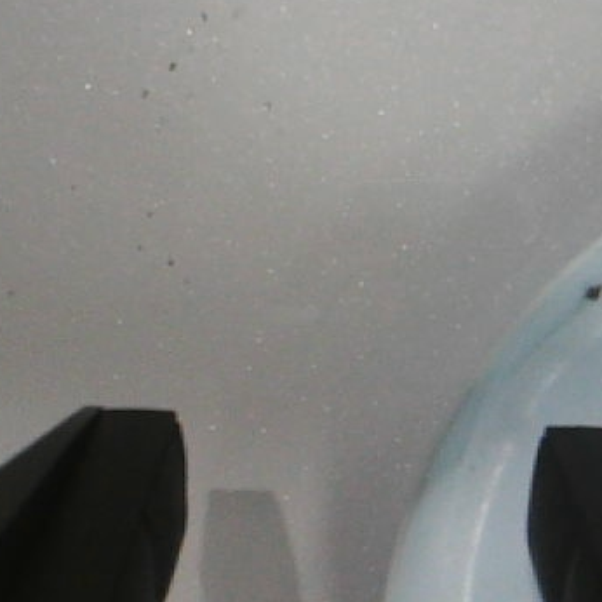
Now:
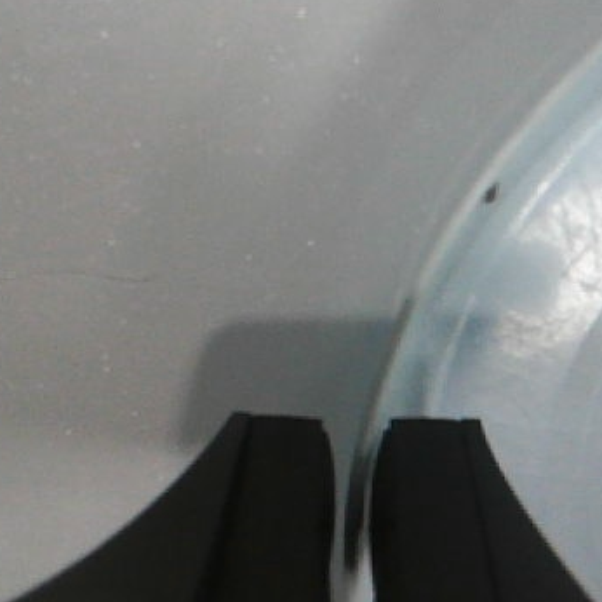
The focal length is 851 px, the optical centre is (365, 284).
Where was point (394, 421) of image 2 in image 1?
on the gripper
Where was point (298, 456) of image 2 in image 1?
on the gripper
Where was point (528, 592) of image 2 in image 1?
on the gripper
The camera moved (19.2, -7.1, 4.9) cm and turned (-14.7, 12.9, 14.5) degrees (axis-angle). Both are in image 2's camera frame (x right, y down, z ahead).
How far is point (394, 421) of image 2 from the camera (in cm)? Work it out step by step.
Same point in image 1: it moves with the camera, so can't triangulate
Depth ~ 11.2 cm
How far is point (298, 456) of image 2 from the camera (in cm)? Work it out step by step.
Same point in image 1: it moves with the camera, so can't triangulate
Depth ~ 10.5 cm
